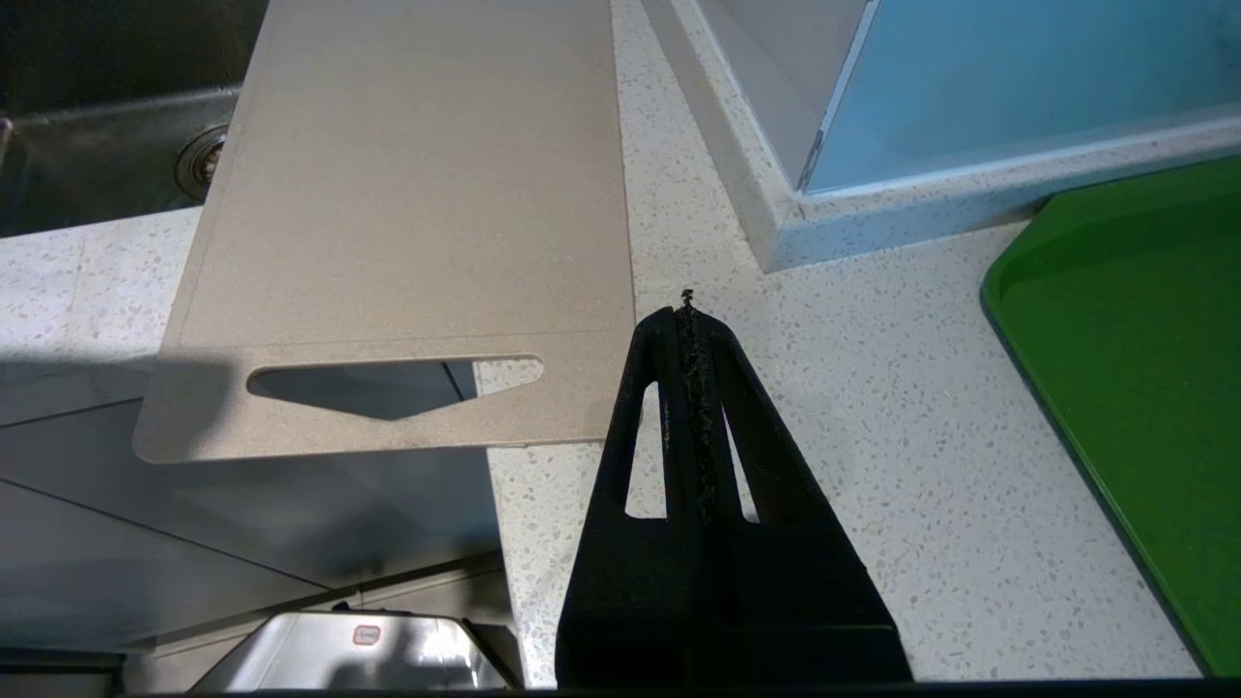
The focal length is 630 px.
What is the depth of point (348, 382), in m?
0.335
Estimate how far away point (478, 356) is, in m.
0.331
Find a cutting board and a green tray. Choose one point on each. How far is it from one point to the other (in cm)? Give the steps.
Cutting board: at (411, 238), depth ~ 36.6 cm
Green tray: at (1113, 279), depth ~ 36.9 cm
Difference across the image ~ 41.9 cm
Depth difference = 36.9 - 36.6 = 0.3 cm
Distance = sqrt(difference across the image**2 + depth difference**2) = sqrt(41.9**2 + 0.3**2) = 41.9 cm
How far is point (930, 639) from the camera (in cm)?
27.2
